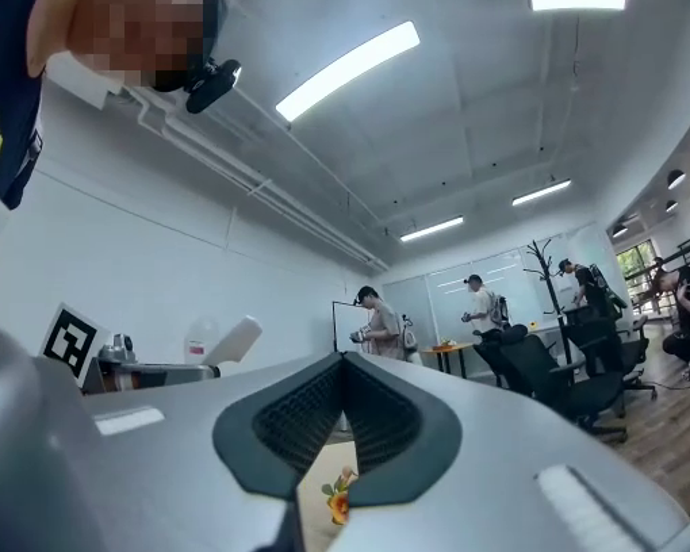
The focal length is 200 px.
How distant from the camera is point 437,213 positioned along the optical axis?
422.4 cm

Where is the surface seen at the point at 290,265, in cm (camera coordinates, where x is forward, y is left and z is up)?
(293.7, 80.4, 14.2)

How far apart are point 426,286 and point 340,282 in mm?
2079

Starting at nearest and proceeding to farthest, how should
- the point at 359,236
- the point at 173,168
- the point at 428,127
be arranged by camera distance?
the point at 173,168, the point at 428,127, the point at 359,236

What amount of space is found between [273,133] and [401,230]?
3581 millimetres

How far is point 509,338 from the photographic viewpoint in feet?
4.666

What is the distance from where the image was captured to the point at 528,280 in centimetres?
336.3

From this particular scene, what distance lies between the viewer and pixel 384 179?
11.150ft

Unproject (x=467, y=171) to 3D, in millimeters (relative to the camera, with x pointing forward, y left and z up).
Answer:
(3222, -2348, 1959)

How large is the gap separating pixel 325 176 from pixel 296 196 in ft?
1.963

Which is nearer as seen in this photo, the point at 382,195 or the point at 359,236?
the point at 382,195

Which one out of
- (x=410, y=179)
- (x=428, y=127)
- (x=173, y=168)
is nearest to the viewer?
(x=173, y=168)

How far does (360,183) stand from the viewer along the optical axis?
11.295 ft

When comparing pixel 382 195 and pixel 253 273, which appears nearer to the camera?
pixel 253 273

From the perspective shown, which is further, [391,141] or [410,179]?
[410,179]

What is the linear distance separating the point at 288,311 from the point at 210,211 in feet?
5.198

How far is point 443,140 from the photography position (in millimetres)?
2599

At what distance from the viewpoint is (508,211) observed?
3.709 m

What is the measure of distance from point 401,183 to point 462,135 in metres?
1.360

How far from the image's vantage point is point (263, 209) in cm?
271.1

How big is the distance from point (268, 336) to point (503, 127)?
4630mm

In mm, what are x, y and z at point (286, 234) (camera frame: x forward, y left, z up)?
(3011, 904, 622)

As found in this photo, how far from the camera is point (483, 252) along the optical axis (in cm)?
395.3
